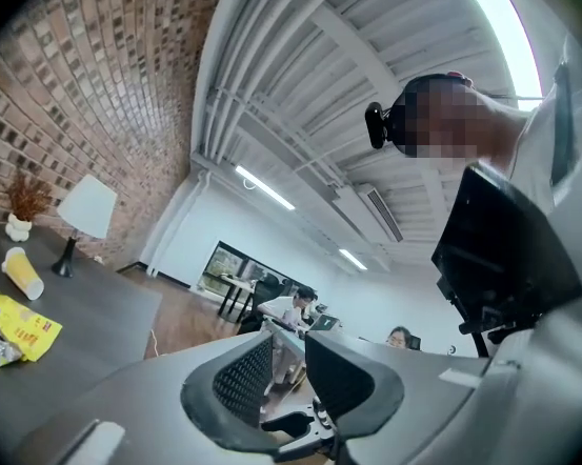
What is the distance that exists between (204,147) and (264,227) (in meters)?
2.293

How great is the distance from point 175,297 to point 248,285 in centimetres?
139.8

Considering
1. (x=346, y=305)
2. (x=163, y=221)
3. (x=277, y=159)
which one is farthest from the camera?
(x=346, y=305)

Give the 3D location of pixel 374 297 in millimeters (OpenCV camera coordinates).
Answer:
(2344, 1767, 3967)

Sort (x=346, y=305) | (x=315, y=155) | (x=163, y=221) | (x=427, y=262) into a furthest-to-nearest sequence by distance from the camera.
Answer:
(x=346, y=305) > (x=427, y=262) > (x=163, y=221) > (x=315, y=155)

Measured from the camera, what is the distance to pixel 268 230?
4156 millimetres

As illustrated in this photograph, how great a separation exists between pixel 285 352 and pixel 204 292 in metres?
2.781

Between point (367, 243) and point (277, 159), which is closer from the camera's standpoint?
point (277, 159)

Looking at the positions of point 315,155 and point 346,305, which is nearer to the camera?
point 315,155

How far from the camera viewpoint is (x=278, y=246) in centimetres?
430.6

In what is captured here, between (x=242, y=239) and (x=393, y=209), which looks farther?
(x=242, y=239)

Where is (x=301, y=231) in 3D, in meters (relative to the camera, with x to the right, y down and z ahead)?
(0.265, -0.015, 3.990)

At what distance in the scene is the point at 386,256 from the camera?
12.908 feet

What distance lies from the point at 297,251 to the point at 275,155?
3007mm

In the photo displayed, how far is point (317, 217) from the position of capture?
12.427 ft

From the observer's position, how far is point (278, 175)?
3.068 meters

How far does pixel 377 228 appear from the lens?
264.1 cm

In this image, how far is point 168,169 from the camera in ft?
6.516

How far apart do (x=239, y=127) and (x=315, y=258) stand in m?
3.988

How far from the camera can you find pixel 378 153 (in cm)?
178.0

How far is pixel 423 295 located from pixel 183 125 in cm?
552.7

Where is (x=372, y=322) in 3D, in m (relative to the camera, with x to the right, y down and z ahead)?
(2.198, 2.360, 3.622)

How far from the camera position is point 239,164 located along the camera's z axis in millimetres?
2311
